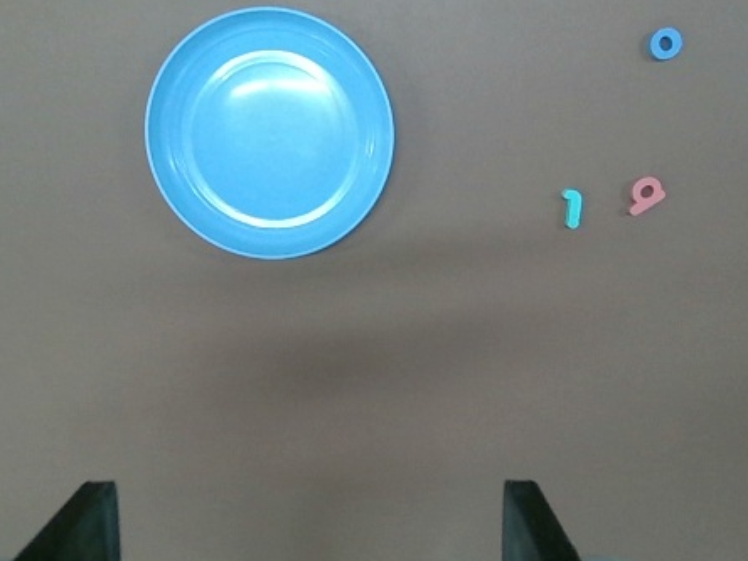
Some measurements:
Where do I need to move, side to side and up and down, to be pointing at the blue plate at x=268, y=110?
A. right by 6 cm and down by 14 cm
B. right by 6 cm and up by 14 cm
C. left by 6 cm and up by 14 cm
D. left by 6 cm and down by 14 cm
C
Along the approach vector, what's the offset from the TCP to the blue plate at x=268, y=110?
A. 13 cm
B. 66 cm
C. 38 cm
D. 22 cm
C
